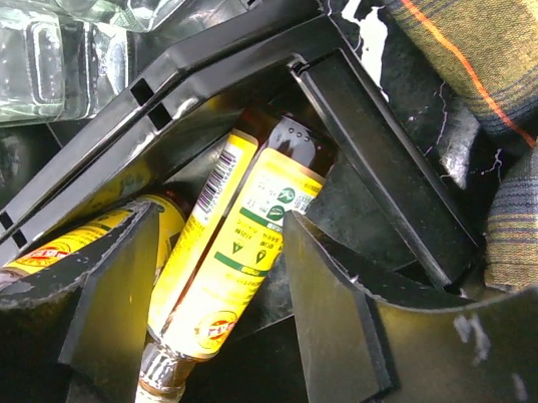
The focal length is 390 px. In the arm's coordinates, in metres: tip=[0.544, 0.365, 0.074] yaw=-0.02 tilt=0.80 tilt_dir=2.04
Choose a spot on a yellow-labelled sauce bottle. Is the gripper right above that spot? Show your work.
Yellow-labelled sauce bottle: at (272, 167)
Where the gripper would land: (218, 216)
Offset right in the image: about 0.020 m
Offset up in the image: about 0.019 m
Image right, in the arm's axes = (cos(yaw), sin(yaw)) = (cos(-0.02), sin(-0.02)) = (1.000, -0.020)
Image up, in the arm's axes = (-sin(yaw), cos(yaw)) = (0.020, 1.000)
Move = offset right * image right + offset up * image up = 0.020 * (1.000, -0.020) + 0.019 * (0.020, 1.000) = (0.020, 0.019) m
New position = tip + move = (0.544, 0.365) + (0.020, 0.019) = (0.564, 0.384) m
Length of the move = sqrt(0.020^2 + 0.019^2) = 0.028 m
Lined up (within 0.02 m)? 0.028 >= 0.02, so no
